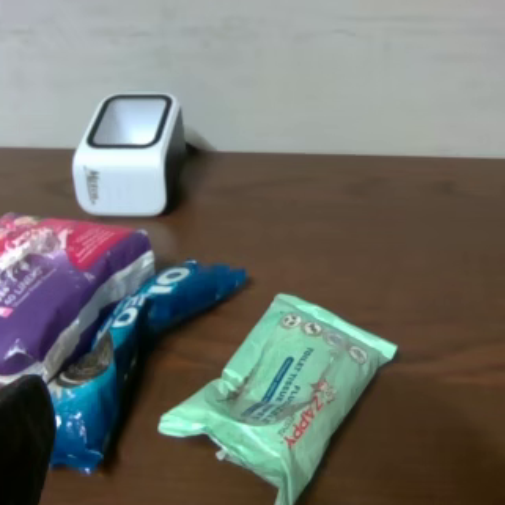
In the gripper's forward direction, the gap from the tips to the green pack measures twelve centimetres.
